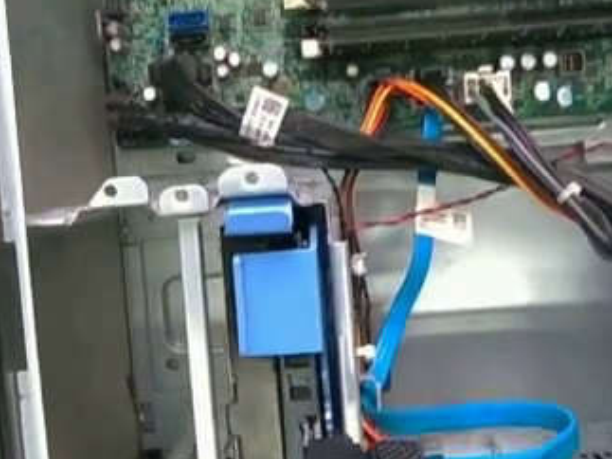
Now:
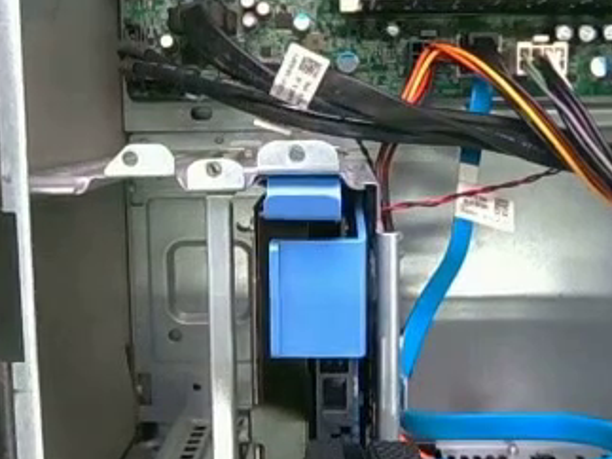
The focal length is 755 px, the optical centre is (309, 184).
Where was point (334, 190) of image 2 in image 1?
[285, 207]
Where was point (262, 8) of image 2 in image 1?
[234, 59]
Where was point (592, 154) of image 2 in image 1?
[533, 169]
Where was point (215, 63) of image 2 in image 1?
[191, 110]
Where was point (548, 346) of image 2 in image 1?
[522, 353]
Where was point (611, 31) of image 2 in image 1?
[550, 58]
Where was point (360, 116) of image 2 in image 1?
[323, 148]
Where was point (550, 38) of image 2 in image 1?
[494, 68]
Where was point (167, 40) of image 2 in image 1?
[150, 93]
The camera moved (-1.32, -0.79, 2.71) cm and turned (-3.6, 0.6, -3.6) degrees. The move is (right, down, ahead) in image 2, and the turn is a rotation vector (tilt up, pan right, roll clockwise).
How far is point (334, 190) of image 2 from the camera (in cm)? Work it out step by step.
In image 1: (285, 207)
Lens distortion: small
Corrected for the turn = (285, 207) rotated by (3.6, -0.6, 3.6) degrees = (277, 158)
Shift in x = 277 − 334 = -57 px
Pixels from centre = 277 − 309 = -32 px
Depth = (focal length × move right − pixels from centre × move ahead) ÷ shift = (755 × (-1.32) − (-32) × 2.71) ÷ (-57) = (-996.6 − (-86.72)) ÷ (-57) = -909.88 ÷ (-57) = 16.0 cm
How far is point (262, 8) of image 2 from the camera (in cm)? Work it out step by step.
In image 1: (234, 59)
Lens distortion: small
Corrected for the turn = (234, 59) rotated by (3.6, -0.6, 3.6) degrees = (235, 5)
Shift in x = 235 − 262 = -27 px
Pixels from centre = 235 − 309 = -74 px
Depth = (focal length × move right − pixels from centre × move ahead) ÷ shift = (755 × (-1.32) − (-74) × 2.71) ÷ (-27) = (-996.6 − (-200.54)) ÷ (-27) = -796.06 ÷ (-27) = 29.5 cm
